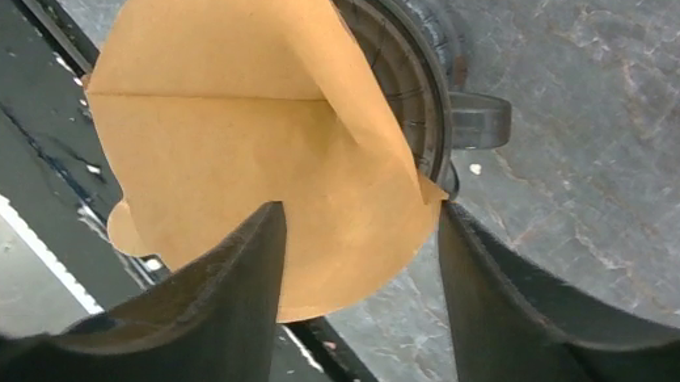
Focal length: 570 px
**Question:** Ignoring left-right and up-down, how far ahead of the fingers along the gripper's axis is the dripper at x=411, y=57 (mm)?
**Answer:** About 46 millimeters

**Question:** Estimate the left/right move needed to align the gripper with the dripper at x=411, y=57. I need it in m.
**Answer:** Right 0.015 meters

